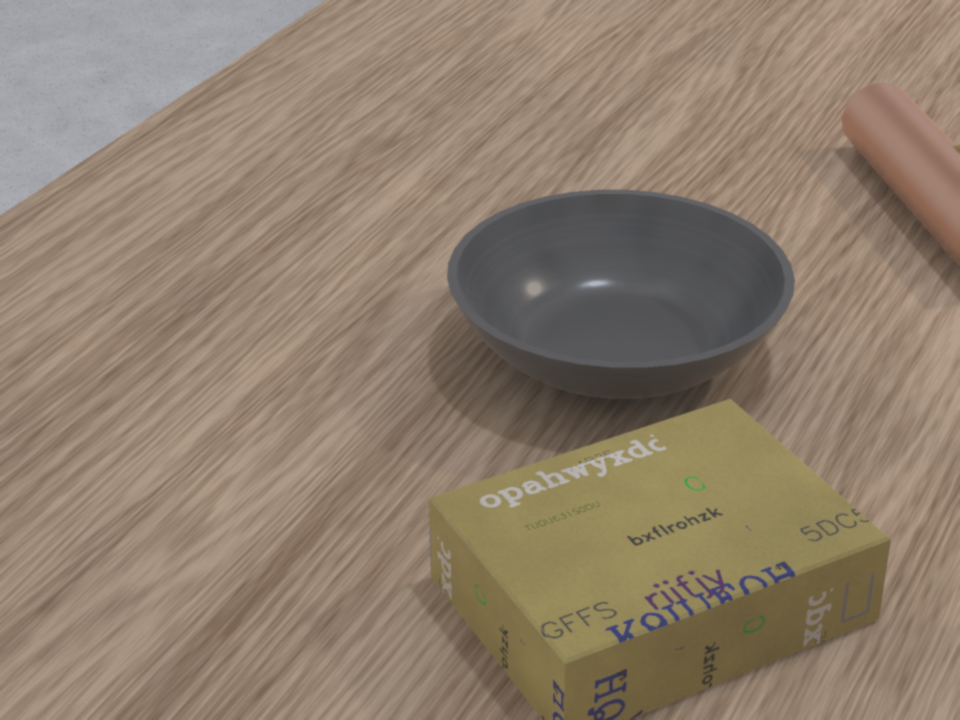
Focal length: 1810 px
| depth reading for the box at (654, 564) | 43.8 centimeters |
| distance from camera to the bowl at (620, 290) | 58.9 centimeters |
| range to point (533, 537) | 44.7 centimeters |
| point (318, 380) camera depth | 55.5 centimeters |
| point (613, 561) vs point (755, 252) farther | point (755, 252) |
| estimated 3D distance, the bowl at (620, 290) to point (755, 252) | 4.7 centimeters |
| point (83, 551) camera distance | 48.8 centimeters |
